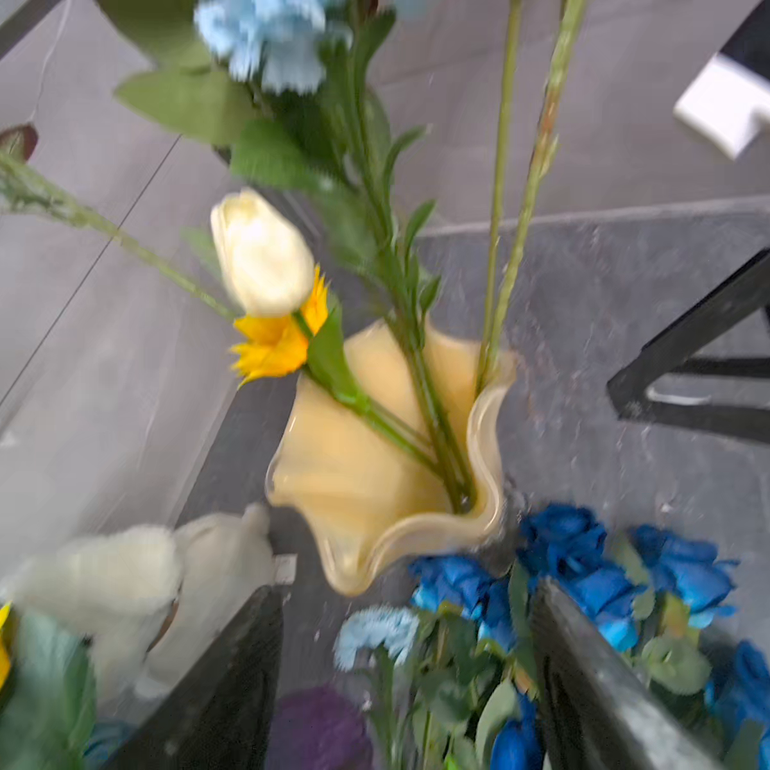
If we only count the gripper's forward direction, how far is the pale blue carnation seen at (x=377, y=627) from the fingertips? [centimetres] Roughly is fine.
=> 16 centimetres
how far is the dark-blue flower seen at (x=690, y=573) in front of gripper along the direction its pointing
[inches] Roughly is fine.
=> 5 inches
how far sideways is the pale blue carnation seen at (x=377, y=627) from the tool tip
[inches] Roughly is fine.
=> Left: 1 inch
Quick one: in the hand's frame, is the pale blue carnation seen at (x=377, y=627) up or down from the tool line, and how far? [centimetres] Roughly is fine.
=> Down: 25 centimetres
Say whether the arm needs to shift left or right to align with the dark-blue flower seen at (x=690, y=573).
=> Right
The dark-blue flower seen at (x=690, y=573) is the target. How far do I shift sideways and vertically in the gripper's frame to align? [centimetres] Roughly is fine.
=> Right: 19 centimetres / down: 16 centimetres
